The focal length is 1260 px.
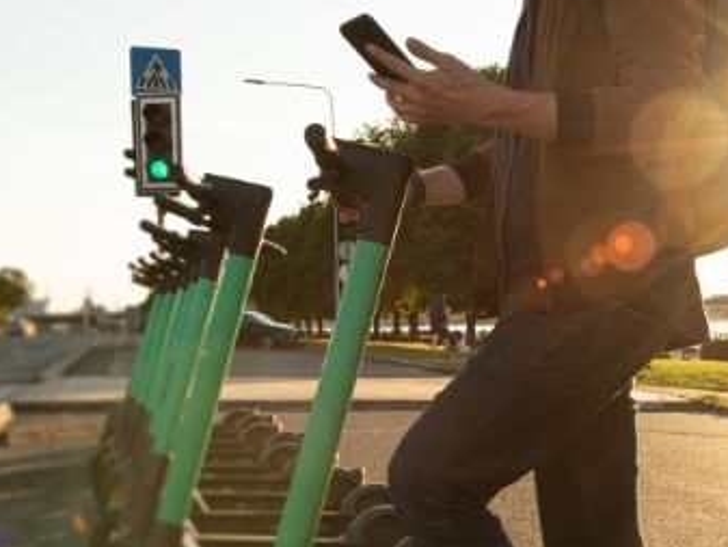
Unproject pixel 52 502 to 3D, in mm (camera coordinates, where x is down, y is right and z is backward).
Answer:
(1428, -1931, -7875)

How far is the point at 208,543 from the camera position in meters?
4.47

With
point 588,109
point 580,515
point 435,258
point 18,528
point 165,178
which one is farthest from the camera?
point 435,258

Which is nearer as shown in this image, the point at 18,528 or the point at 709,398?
the point at 18,528

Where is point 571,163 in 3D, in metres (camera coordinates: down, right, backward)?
(-0.20, 0.38, -2.31)

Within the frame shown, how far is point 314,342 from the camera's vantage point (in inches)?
151

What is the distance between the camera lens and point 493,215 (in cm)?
256

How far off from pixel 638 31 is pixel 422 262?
32130 mm

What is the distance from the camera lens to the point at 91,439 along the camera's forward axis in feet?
38.9

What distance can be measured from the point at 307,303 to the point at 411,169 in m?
8.74

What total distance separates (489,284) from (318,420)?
52 cm

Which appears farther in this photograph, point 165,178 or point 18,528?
point 18,528

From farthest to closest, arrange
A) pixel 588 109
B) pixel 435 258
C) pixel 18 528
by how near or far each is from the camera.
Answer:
pixel 435 258 > pixel 18 528 > pixel 588 109

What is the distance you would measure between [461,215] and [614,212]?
31147 millimetres

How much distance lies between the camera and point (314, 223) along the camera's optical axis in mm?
7271

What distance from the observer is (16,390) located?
18085 millimetres

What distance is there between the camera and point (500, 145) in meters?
2.61

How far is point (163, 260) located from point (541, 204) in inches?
132

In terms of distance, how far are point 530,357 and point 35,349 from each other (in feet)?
159

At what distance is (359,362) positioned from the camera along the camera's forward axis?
2.33 metres

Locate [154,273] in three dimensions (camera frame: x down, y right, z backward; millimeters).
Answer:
(3, -1004, -6121)

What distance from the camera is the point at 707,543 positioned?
6.09 metres

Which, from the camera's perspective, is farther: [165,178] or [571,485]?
[165,178]
